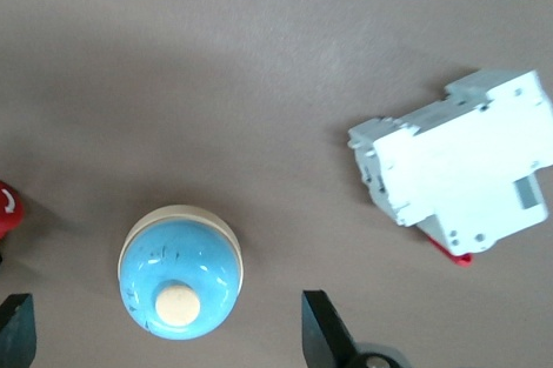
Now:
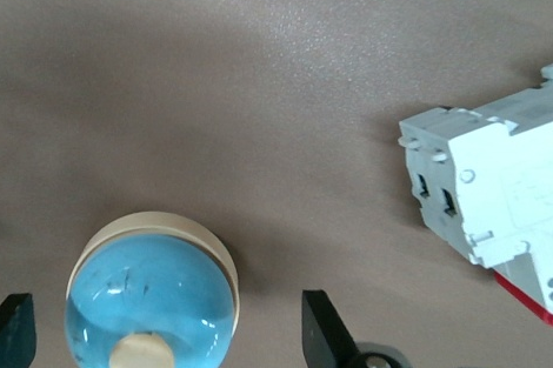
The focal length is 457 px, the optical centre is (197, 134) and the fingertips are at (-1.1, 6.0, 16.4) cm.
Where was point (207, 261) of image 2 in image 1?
[218, 237]
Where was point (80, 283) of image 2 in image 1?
[130, 256]
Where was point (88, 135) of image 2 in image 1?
[126, 152]
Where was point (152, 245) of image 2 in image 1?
[179, 227]
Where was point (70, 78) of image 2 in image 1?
[110, 110]
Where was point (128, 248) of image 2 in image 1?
[162, 230]
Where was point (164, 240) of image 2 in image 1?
[187, 223]
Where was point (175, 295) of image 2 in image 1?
[197, 261]
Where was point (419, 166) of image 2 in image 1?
[363, 160]
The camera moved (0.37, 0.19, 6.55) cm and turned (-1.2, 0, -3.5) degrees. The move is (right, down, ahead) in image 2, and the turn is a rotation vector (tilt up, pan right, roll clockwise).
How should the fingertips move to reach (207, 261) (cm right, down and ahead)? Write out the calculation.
Same point in image 1: (218, 237)
Lens distortion: small
Without the rotation = (218, 237) rotated by (1.2, 0, 3.5) degrees = (212, 228)
Parallax in y = 228 − 261 = -33 px
Pixels from centre = 228 − 134 = 94 px
Depth = (focal length × move down − pixels from centre × move ahead) ÷ parallax = (457 × 0.19 − 94 × 6.55) ÷ (-33) = (86.83 − 615.7) ÷ (-33) = -528.87 ÷ (-33) = 16.0 cm
Right of the camera = (x − centre x) × depth ÷ focal length = (207 − 197) × 16.0 ÷ 457 = 0.4 cm
Down from the camera = (y − centre y) × depth ÷ focal length = (261 − 134) × 16.0 ÷ 457 = 4.4 cm
From the fingertips = (right, down, depth) − fingertips = (0.4, 4.4, 16.0) − (-1.1, 6.0, 16.4) = (1.5, -1.6, -0.4) cm
Is that point where the fingertips would close? maybe
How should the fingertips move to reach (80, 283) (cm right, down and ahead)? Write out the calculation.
Same point in image 1: (130, 256)
Lens distortion: small
Without the rotation = (130, 256) rotated by (1.2, 0, 3.5) degrees = (123, 242)
Parallax in x = 123 − 80 = 43 px
Pixels from centre = 123 − 197 = -74 px
Depth = (focal length × move right − pixels from centre × move ahead) ÷ parallax = (457 × 0.37 − (-74) × 6.55) ÷ 43 = (169.09 − (-484.7)) ÷ 43 = 653.79 ÷ 43 = 15.2 cm
Right of the camera = (x − centre x) × depth ÷ focal length = (80 − 197) × 15.2 ÷ 457 = -3.9 cm
Down from the camera = (y − centre y) × depth ÷ focal length = (283 − 134) × 15.2 ÷ 457 = 5.0 cm
From the fingertips = (right, down, depth) − fingertips = (-3.9, 5.0, 15.2) − (-1.1, 6.0, 16.4) = (-2.8, -1.0, -1.2) cm
Is that point where the fingertips would close? maybe
